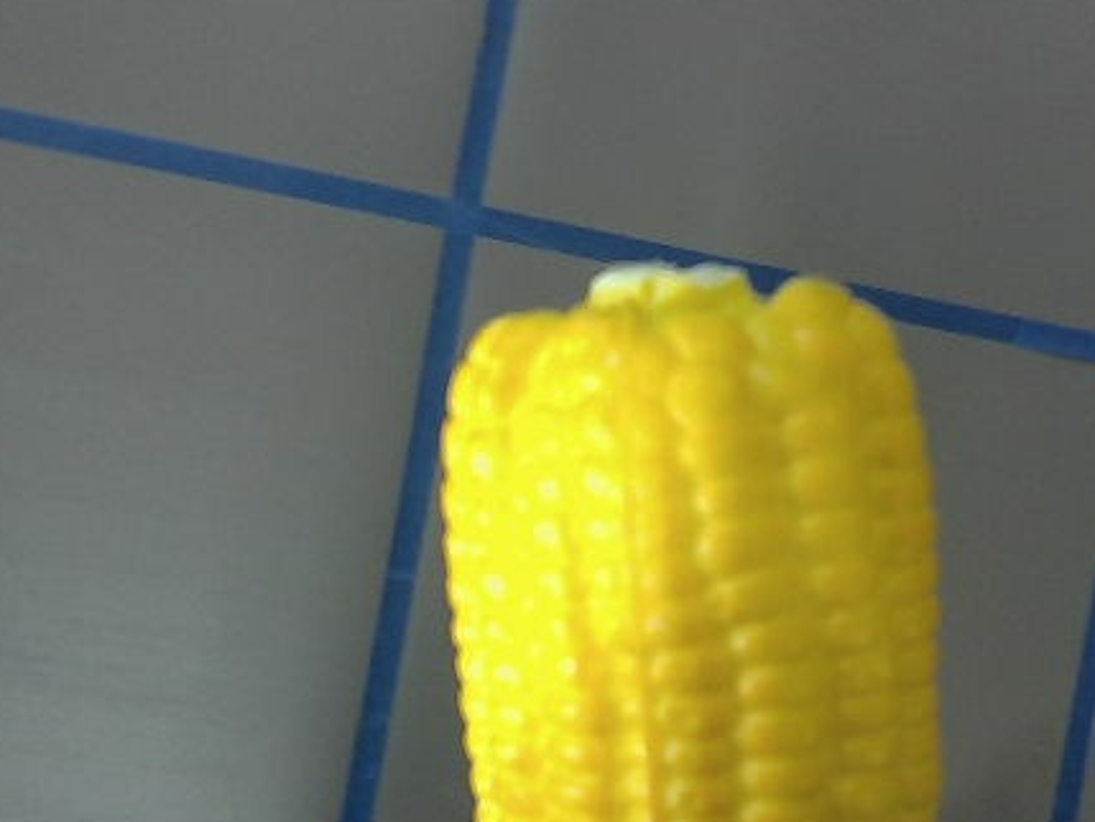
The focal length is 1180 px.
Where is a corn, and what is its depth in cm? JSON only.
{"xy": [687, 511], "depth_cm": 10.4}
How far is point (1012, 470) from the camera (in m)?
0.408
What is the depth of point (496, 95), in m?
0.381
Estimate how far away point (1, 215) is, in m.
0.361
